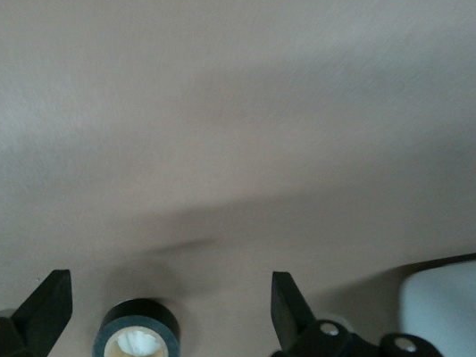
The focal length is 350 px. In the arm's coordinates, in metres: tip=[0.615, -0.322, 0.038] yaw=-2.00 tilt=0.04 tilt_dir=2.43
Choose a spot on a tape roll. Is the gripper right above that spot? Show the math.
Tape roll: at (137, 342)
Spot straight below the gripper: (176, 259)
Gap right in the picture ≈ -0.026 m
Gap up in the picture ≈ -0.054 m
Picture right, in the arm's axes = (cos(yaw), sin(yaw)) = (cos(-2.00), sin(-2.00)) = (-0.416, -0.909)
Picture up, in the arm's axes = (-sin(yaw), cos(yaw)) = (0.909, -0.416)
Move = gap right × picture right + gap up × picture up = -0.026 × (-0.416, -0.909) + (-0.054) × (0.909, -0.416) = (-0.038, 0.046) m
Goal = tip + move = (0.615, -0.322) + (-0.038, 0.046) = (0.577, -0.276) m
Distance to move = √((-0.038)² + 0.046²) = 0.060 m
Lined up (within 0.02 m)? 0.060 ≥ 0.02, so no
